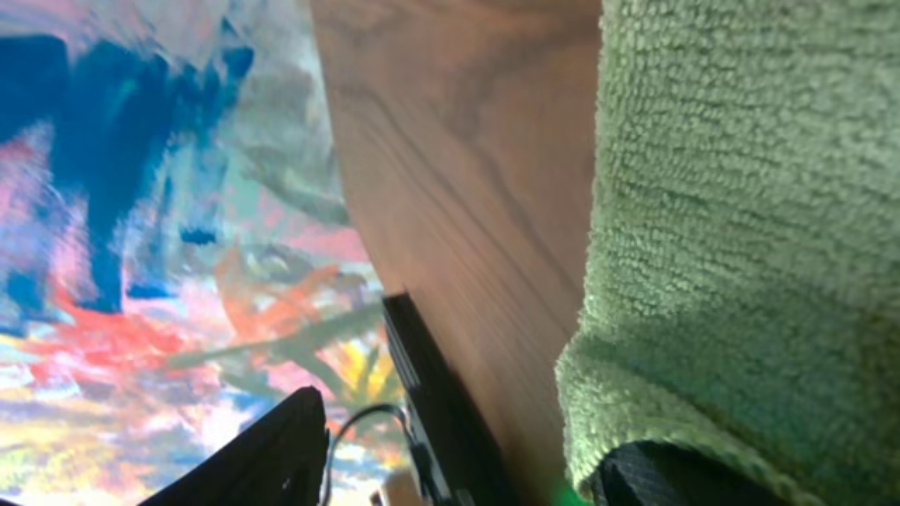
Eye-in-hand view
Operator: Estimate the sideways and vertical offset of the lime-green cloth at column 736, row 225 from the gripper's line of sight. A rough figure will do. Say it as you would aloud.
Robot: right: five centimetres; up: four centimetres
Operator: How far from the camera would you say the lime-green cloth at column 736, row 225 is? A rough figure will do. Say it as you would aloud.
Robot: seven centimetres
